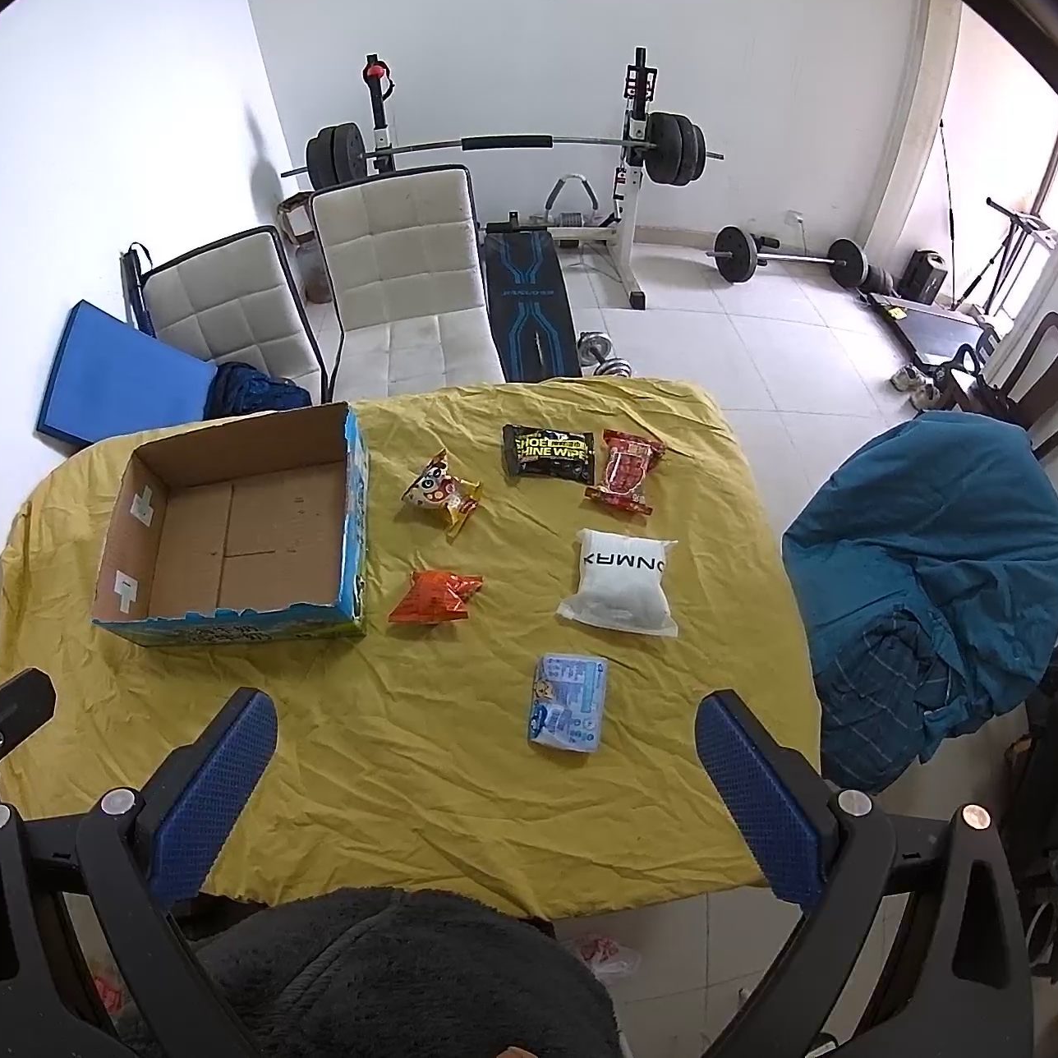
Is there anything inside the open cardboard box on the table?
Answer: No, it's empty.
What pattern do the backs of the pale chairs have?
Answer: They have a grid of stitched squares.
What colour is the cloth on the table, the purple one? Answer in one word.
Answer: Yellow
So how far away from us is the white pouch at (621, 586) in this picture? Reply in plain English.
Answer: I'd say 50.2 centimeters.
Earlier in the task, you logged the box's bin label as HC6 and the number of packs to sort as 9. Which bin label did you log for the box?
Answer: Bin label HC6
